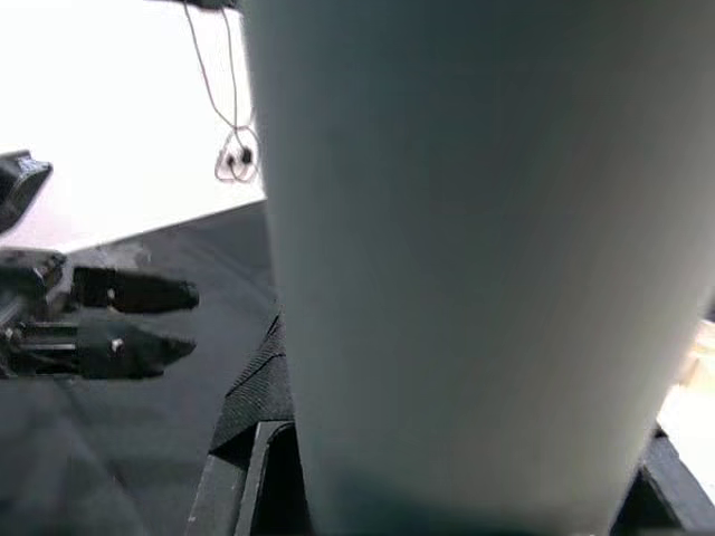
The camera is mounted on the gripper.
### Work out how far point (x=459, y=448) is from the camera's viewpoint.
About 5.2 centimetres.

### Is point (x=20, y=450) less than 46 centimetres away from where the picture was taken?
Yep.

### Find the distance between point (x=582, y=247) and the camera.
About 4.0 centimetres.

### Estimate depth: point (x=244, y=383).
About 7.3 centimetres.

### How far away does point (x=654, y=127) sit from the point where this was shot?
About 3.6 centimetres.

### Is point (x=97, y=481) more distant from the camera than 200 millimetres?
Yep.

